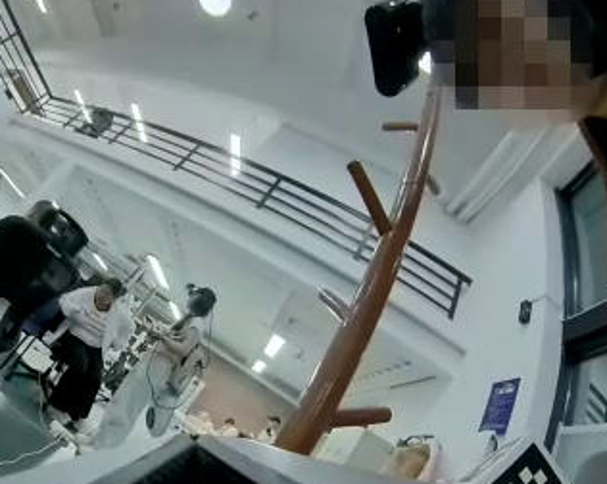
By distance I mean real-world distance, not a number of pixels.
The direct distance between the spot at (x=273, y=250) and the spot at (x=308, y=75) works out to 133.6 in.
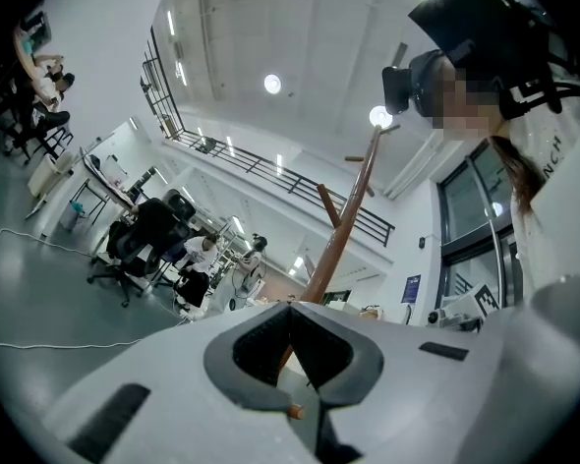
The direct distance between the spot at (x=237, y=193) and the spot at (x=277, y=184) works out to 42.4 in.
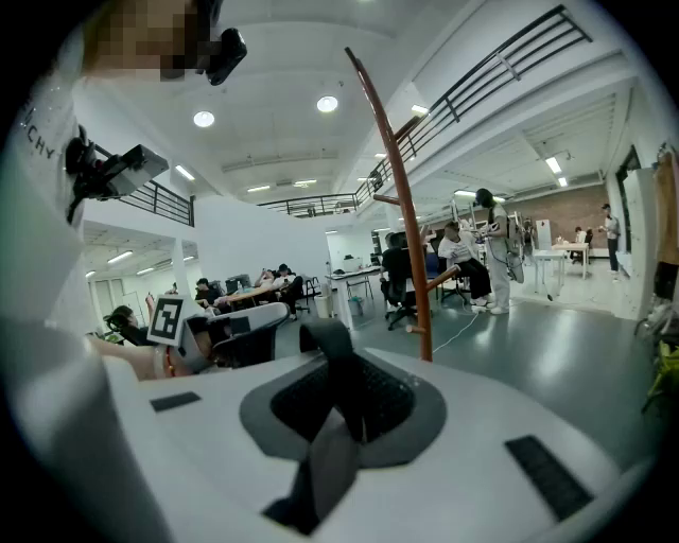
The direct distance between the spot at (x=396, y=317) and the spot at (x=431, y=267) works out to 52.3 in.
